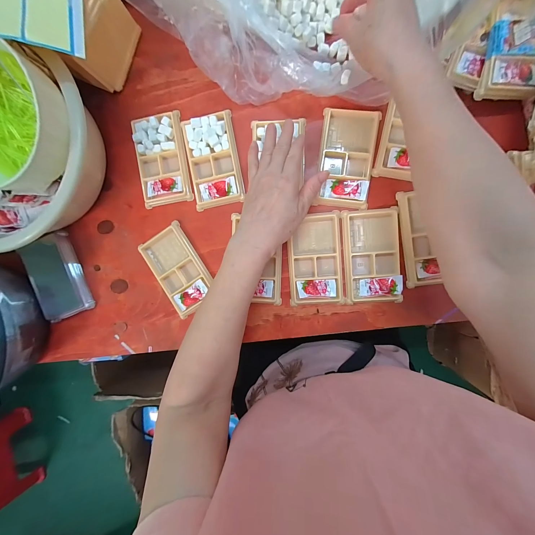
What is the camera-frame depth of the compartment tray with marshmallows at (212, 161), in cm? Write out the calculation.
Opposite edges: (205, 115), (221, 205)
True size parallel to the image plane: about 13.8 cm
Size in the image = sqrt((221 - 205)^2 + (205 - 115)^2) = 91 px
Focal length: about 240 px
Distance from the camera = focal length * true size / size in the image = 240 * 13.8 / 91 = 36.4 cm
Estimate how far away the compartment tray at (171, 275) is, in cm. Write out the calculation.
Opposite edges: (156, 234), (200, 304)
True size parallel to the image plane: about 13.0 cm
Size in the image = sqrt((200 - 156)^2 + (304 - 234)^2) = 83 px
Distance from the camera = focal length * true size / size in the image = 240 * 13.0 / 83 = 37.6 cm
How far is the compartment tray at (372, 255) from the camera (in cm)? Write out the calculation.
Opposite edges: (369, 210), (375, 301)
True size parallel to the image plane: about 13.3 cm
Size in the image = sqrt((375 - 369)^2 + (301 - 210)^2) = 91 px
Distance from the camera = focal length * true size / size in the image = 240 * 13.3 / 91 = 35.1 cm
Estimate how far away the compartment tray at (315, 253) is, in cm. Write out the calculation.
Opposite edges: (313, 213), (318, 303)
True size parallel to the image plane: about 13.4 cm
Size in the image = sqrt((318 - 313)^2 + (303 - 213)^2) = 90 px
Distance from the camera = focal length * true size / size in the image = 240 * 13.4 / 90 = 35.7 cm
